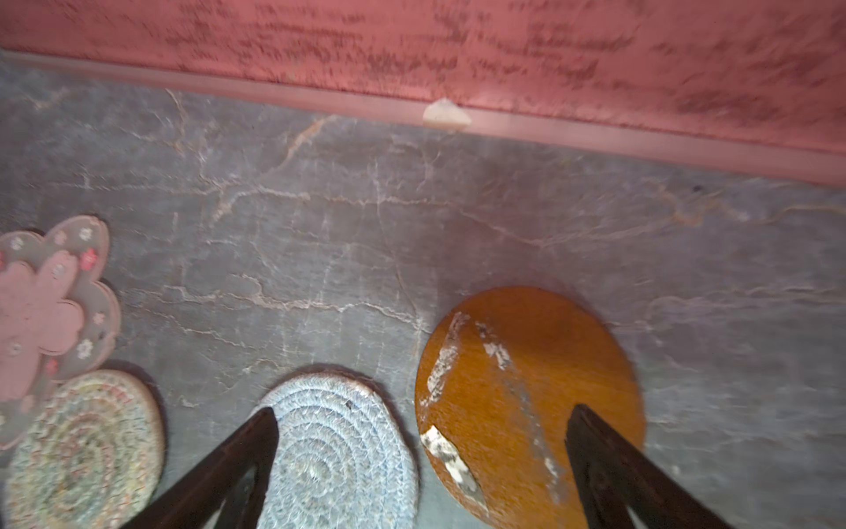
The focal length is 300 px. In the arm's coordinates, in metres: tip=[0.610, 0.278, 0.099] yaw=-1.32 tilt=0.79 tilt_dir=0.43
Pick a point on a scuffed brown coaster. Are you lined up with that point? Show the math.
Scuffed brown coaster: pixel (526, 375)
Going straight down, the gripper lands at: (436, 399)
Offset right in the picture: about 0.046 m
Offset up in the picture: about 0.011 m
Picture right, in the arm's axes = (cos(yaw), sin(yaw)) = (cos(-1.32), sin(-1.32)) = (0.248, -0.969)
Picture up, in the arm's axes = (-sin(yaw), cos(yaw)) = (0.969, 0.248)
Move = offset right * picture right + offset up * picture up = 0.046 * (0.248, -0.969) + 0.011 * (0.969, 0.248) = (0.022, -0.042) m
New position = tip + move = (0.610, 0.278) + (0.022, -0.042) = (0.632, 0.236) m
Distance to move = sqrt(0.022^2 + (-0.042)^2) = 0.047 m
Lined up (within 0.02 m)? 0.047 >= 0.02, so no
